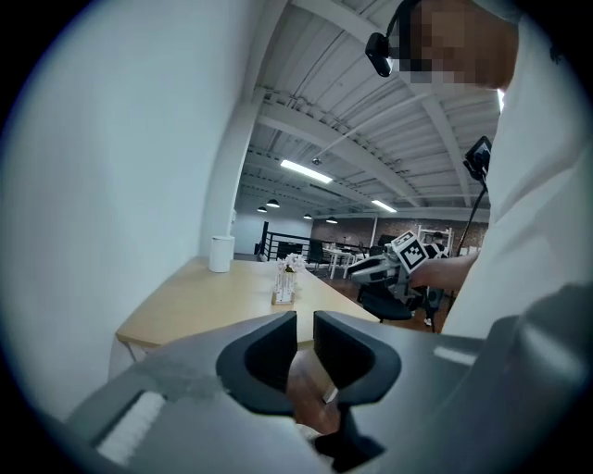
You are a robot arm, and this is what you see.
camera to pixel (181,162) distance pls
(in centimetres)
53.1 centimetres
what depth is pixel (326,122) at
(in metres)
1.930 metres
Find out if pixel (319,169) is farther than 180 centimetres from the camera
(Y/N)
Y
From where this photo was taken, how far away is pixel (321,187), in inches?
172.9 inches
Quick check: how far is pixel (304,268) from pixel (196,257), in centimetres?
89.2 centimetres
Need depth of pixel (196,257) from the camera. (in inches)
39.8 inches
